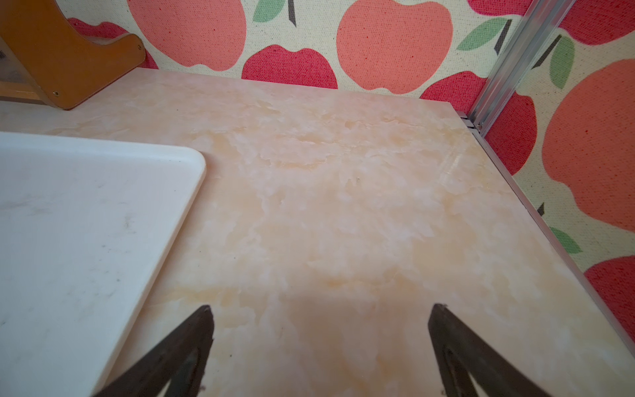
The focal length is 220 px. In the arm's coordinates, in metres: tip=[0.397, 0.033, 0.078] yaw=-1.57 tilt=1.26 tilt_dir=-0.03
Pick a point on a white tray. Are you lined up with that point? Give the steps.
White tray: at (96, 200)
Spot straight below the gripper: (309, 357)
Offset right in the picture: about -0.195 m
Offset up in the picture: about 0.103 m
Picture right, in the arm's axes = (cos(yaw), sin(yaw)) = (cos(-1.57), sin(-1.57)) = (0.001, -1.000)
Picture up, in the arm's axes = (-sin(yaw), cos(yaw)) = (1.000, 0.001)
Move = offset right * picture right + offset up * picture up = -0.195 * (0.001, -1.000) + 0.103 * (1.000, 0.001) = (0.103, 0.195) m
New position = tip + move = (0.397, 0.033) + (0.103, 0.195) = (0.500, 0.228) m
Distance to move = sqrt(0.103^2 + 0.195^2) = 0.221 m
Lined up (within 0.02 m)? 0.221 >= 0.02, so no
